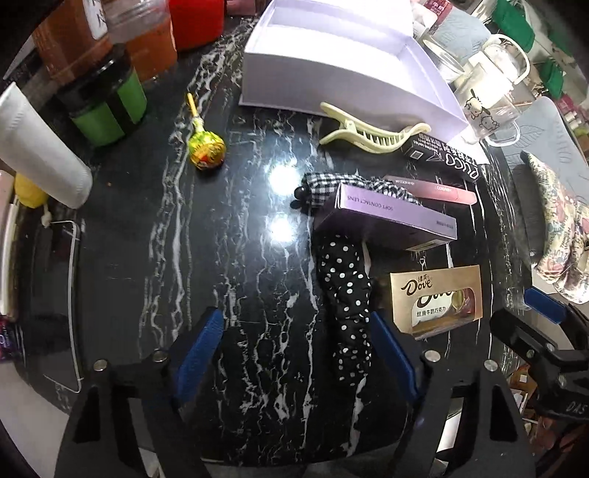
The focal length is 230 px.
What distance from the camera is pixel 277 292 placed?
14.4cm

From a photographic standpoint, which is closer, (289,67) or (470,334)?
(289,67)

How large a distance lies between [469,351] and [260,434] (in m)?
0.211

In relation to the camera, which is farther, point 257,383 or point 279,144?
point 279,144

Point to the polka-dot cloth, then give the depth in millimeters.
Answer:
(346,294), 131 millimeters

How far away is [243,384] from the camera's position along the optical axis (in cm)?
12.7

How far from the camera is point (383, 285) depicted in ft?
0.418

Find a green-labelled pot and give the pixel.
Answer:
[105, 99]

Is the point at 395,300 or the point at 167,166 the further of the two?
the point at 167,166

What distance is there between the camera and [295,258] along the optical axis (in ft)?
0.494

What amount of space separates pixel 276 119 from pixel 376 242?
0.132m

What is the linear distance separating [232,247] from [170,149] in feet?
0.327

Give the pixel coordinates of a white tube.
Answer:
(41,147)

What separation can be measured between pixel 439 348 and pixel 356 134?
19.6 cm

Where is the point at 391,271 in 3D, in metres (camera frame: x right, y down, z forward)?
(0.076, 0.017, 0.162)

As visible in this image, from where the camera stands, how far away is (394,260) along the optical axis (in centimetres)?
16.4

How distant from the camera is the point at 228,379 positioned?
0.126 metres

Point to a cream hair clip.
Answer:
(372, 134)

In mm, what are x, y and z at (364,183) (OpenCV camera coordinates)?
(49, -44, 144)

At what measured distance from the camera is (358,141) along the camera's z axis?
0.539ft

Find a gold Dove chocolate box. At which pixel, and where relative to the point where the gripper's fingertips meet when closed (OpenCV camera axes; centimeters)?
(438, 300), offset (9.4, -0.1, -0.9)

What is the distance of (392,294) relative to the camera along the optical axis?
11.9 cm

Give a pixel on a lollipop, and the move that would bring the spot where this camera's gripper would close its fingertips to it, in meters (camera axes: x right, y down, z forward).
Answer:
[206,149], offset (-0.057, -0.101, 0.002)
